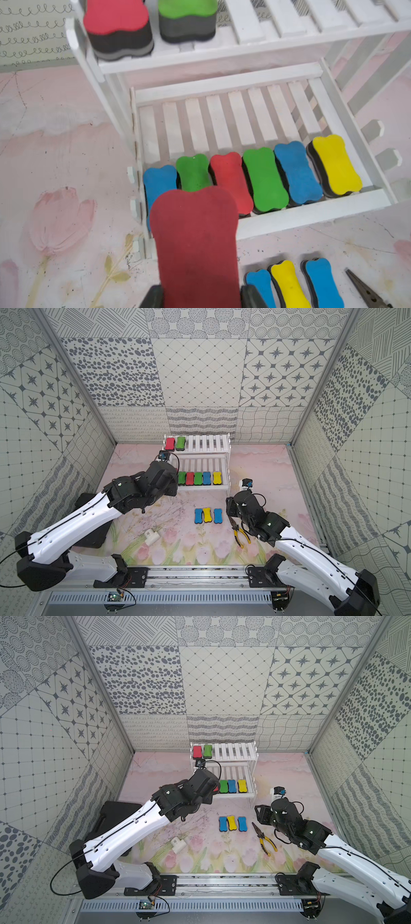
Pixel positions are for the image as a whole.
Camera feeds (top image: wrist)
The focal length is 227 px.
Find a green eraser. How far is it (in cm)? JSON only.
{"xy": [185, 0], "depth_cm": 13.9}
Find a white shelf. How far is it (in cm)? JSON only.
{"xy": [318, 7], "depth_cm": 17.1}
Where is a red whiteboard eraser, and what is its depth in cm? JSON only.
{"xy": [194, 249], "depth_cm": 9.4}
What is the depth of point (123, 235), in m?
0.38
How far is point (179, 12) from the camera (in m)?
0.14
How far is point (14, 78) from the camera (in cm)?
49.5
